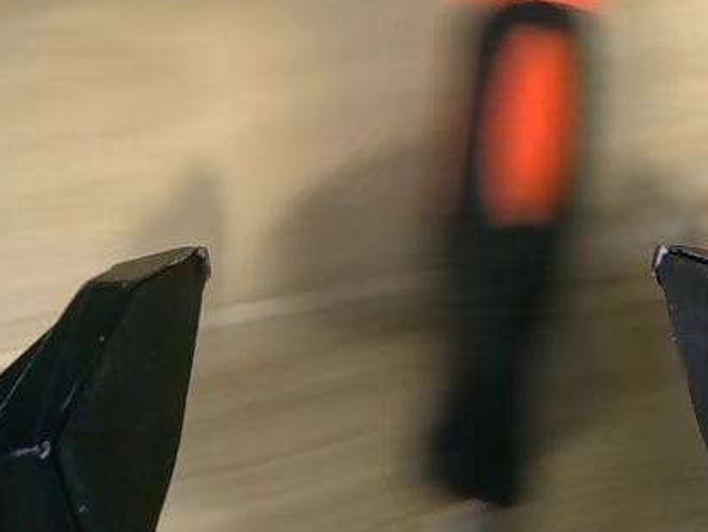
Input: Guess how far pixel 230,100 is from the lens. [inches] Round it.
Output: 5 inches.
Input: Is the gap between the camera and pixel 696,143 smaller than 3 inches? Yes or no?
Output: No.
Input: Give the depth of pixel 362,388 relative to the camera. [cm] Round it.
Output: 12 centimetres.
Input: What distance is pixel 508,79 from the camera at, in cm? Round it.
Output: 11 centimetres.
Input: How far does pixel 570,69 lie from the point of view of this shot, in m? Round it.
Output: 0.11 metres.
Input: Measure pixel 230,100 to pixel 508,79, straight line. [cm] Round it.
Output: 6 centimetres.
